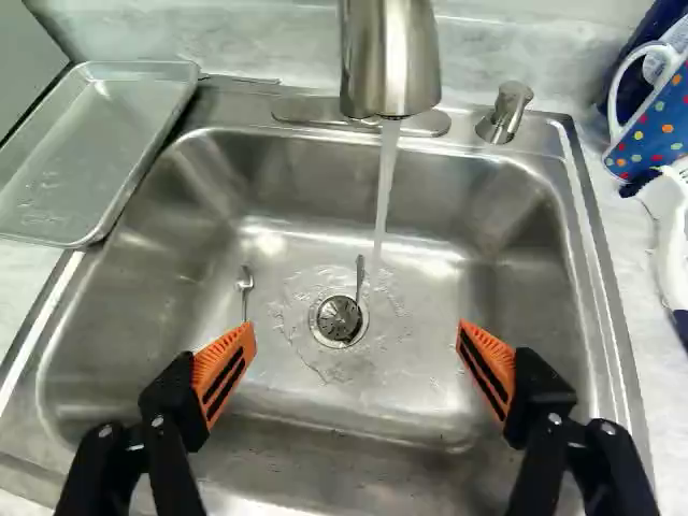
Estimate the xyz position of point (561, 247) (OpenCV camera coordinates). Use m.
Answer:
(0.245, -0.026, 0.303)

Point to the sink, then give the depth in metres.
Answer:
(430,377), 0.438 metres

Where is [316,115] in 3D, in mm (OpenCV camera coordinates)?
(-58, -226, 372)

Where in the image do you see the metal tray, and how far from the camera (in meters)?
(90, 149), 0.357 meters

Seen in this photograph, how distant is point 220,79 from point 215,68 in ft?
0.07

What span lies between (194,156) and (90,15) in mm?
277

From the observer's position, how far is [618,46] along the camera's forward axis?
31.3 cm

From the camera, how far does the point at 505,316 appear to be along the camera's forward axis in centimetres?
39.9

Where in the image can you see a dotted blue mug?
(654, 123)

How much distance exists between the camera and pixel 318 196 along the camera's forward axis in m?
0.46

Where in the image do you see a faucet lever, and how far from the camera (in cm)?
(506, 113), 32.3 cm

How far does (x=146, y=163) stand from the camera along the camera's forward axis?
32.2 centimetres

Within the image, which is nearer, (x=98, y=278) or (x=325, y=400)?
(x=98, y=278)

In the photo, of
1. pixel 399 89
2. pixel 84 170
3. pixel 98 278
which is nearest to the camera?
pixel 399 89

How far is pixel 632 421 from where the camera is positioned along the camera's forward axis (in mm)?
229

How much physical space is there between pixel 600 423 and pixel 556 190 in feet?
1.06

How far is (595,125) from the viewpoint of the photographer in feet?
1.20

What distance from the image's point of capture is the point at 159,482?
82 mm

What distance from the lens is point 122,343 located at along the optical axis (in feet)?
1.06

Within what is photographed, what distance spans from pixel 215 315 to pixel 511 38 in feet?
2.06

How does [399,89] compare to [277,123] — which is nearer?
[399,89]
